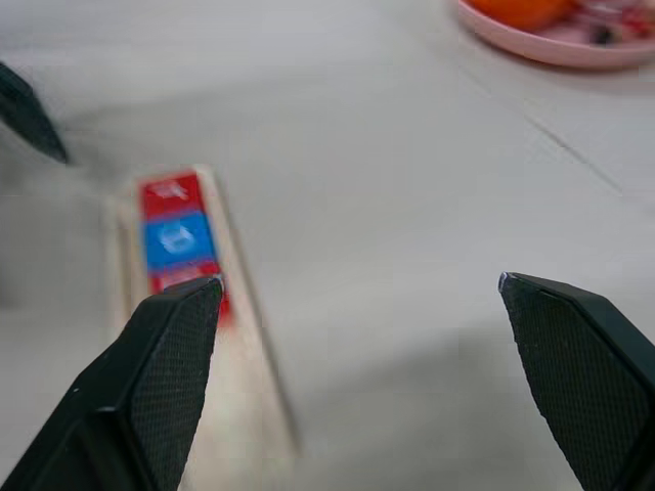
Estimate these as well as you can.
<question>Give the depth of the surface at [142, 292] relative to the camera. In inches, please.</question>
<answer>Somewhere near 7.4 in.</answer>
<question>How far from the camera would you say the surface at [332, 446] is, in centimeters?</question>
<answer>It's roughly 14.8 cm from the lens.</answer>
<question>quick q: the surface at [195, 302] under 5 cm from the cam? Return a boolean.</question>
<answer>false</answer>
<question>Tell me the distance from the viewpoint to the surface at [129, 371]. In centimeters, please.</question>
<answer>Looks like 6.0 cm.</answer>
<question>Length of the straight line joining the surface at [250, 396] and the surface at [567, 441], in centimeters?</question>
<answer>Around 11.7 cm.</answer>
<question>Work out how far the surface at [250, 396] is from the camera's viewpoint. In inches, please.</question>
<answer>About 6.3 in from the camera.</answer>
